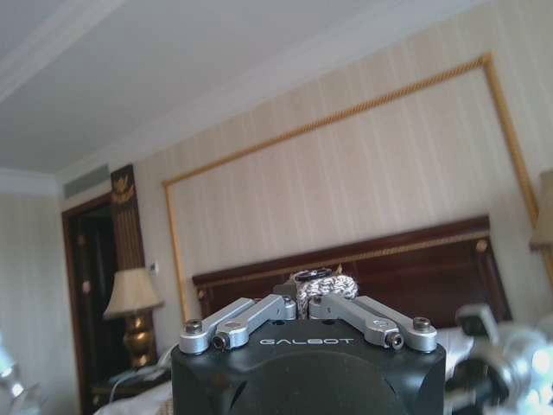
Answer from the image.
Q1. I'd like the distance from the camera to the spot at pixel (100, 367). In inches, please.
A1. 132.2

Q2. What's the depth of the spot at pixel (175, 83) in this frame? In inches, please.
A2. 93.5

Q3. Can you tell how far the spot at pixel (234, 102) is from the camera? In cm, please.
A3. 250.2

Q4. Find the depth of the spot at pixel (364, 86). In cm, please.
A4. 205.3

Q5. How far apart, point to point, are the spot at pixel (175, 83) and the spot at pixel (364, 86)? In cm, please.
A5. 128.7

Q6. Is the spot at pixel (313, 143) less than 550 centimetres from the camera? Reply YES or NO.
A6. YES

